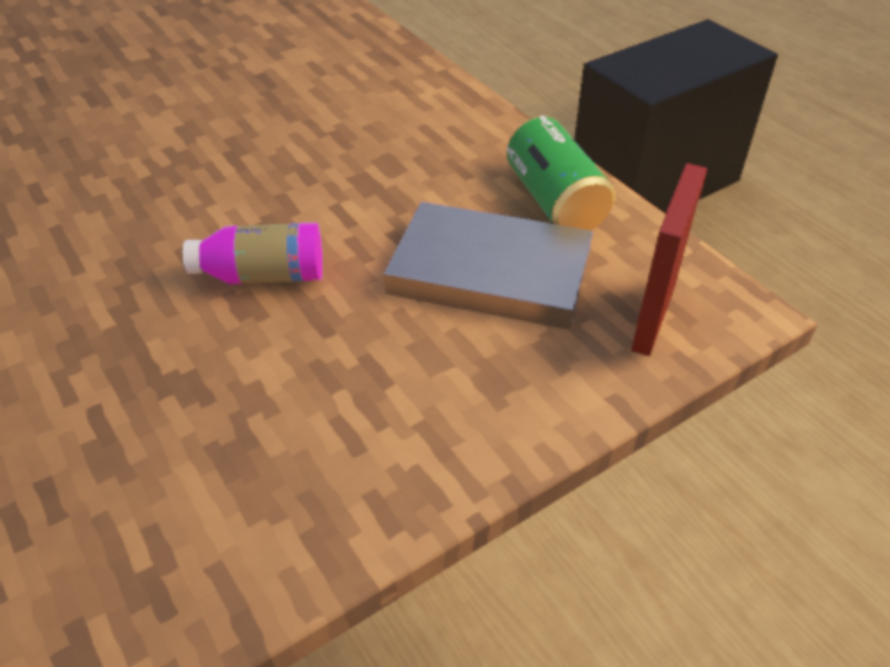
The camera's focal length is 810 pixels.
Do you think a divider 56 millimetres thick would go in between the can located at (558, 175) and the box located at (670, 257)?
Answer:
yes
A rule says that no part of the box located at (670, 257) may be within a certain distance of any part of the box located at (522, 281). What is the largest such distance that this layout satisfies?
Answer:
55 millimetres
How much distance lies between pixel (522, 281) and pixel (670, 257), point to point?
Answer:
147 millimetres
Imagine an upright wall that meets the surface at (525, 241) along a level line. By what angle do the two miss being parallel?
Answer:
90°
